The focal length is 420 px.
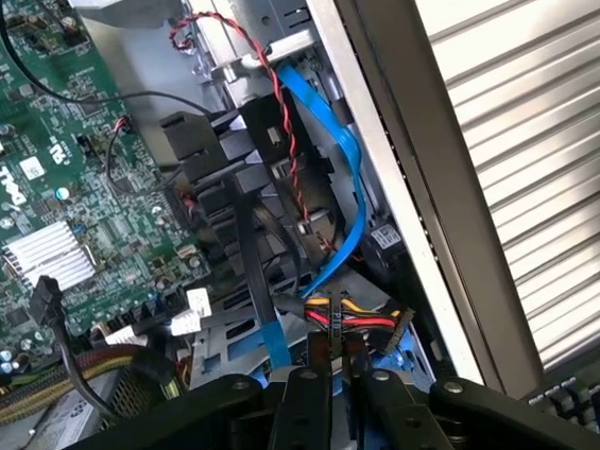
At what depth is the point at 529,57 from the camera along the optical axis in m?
0.37

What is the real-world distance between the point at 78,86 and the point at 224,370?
0.707ft

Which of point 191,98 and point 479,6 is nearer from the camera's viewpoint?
point 191,98

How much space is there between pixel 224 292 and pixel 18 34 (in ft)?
0.70

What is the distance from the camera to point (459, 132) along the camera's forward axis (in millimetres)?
186

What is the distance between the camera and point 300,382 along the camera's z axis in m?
0.10

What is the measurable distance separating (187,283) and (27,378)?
4.59 inches

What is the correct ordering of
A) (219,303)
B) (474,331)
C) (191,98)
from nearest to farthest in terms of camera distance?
1. (474,331)
2. (219,303)
3. (191,98)

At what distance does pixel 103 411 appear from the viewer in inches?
9.14

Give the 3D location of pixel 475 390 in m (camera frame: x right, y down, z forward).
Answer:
(0.043, 0.040, 0.100)

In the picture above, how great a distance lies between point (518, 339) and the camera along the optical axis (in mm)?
204

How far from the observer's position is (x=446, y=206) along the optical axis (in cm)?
18.5

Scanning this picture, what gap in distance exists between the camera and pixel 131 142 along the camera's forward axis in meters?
0.30

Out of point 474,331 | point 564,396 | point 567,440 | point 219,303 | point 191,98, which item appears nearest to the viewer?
point 567,440

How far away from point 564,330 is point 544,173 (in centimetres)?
16.5

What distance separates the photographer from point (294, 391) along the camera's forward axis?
0.318 ft

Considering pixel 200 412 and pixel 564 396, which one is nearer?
pixel 200 412

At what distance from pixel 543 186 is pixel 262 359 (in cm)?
33.5

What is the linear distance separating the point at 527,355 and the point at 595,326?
298 millimetres

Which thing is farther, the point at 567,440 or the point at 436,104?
the point at 436,104

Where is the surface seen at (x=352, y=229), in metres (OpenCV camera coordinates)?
(0.029, 0.003, 0.232)

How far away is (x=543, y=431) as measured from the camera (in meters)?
0.08

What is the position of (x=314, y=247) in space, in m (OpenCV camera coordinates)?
(0.009, 0.014, 0.246)
